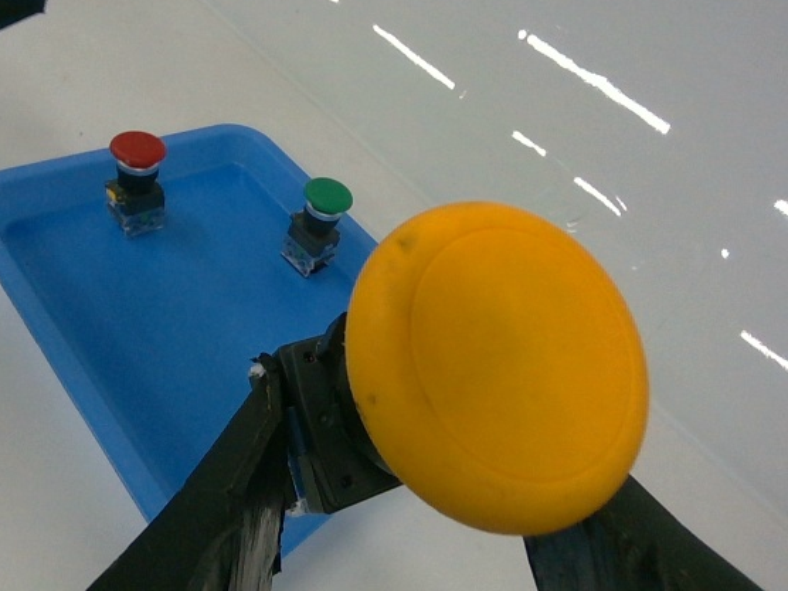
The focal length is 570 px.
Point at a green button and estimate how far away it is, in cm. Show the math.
Pixel: (326, 194)
Edge pixels: (305, 196), (352, 196)
Apparent size = 352 - 305 = 47 px
True size ≈ 3.6 cm
Depth = focal length * true size / apparent size = 570 * 3.6 / 47 = 43.7 cm
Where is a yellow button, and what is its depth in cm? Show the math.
Pixel: (496, 364)
Edge pixels: (428, 213), (566, 525)
Apparent size = sqrt((566 - 428)^2 + (525 - 213)^2) = 341 px
True size ≈ 3.8 cm
Depth = focal length * true size / apparent size = 570 * 3.8 / 341 = 6.4 cm
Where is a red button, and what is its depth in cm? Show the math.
Pixel: (141, 150)
Edge pixels: (115, 137), (160, 160)
Apparent size = sqrt((160 - 115)^2 + (160 - 137)^2) = 51 px
True size ≈ 3.7 cm
Depth = focal length * true size / apparent size = 570 * 3.7 / 51 = 41.4 cm
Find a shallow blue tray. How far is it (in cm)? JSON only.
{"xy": [150, 322], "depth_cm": 38.6}
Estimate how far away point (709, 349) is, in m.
0.488
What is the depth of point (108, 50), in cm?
61.8
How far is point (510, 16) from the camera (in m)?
0.557
